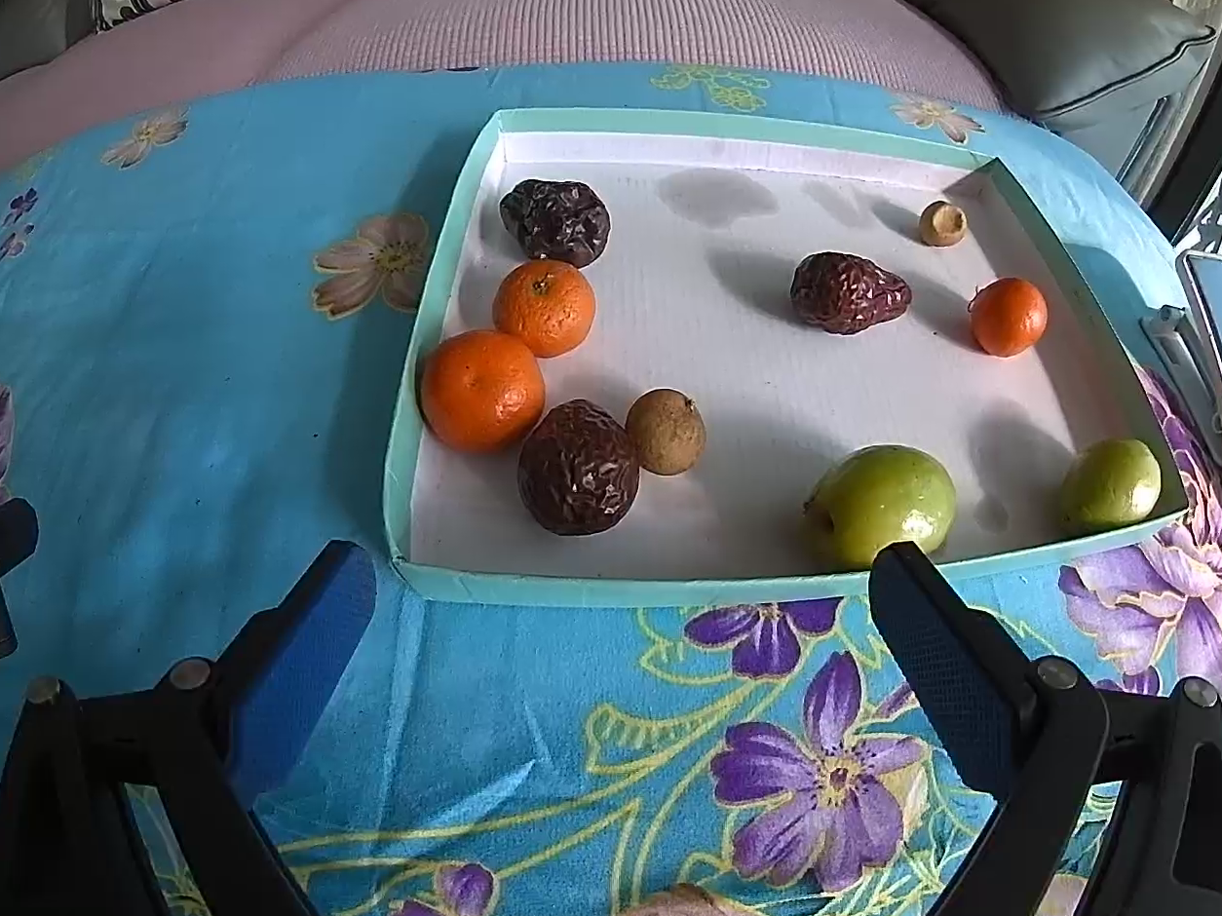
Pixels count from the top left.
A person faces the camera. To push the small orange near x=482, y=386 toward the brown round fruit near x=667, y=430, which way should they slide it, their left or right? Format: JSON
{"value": "left"}
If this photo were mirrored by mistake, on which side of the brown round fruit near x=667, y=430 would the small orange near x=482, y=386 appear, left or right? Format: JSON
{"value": "right"}
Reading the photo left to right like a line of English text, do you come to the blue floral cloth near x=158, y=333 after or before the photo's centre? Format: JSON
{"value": "before"}
